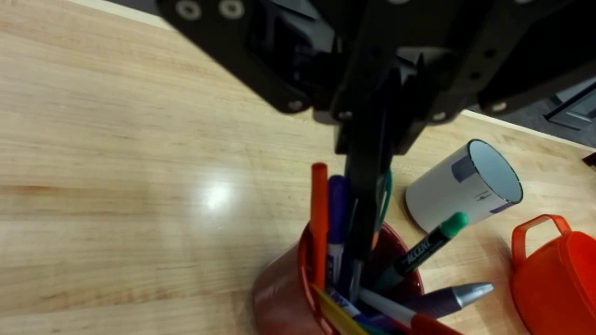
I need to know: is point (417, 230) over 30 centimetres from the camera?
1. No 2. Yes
2. Yes
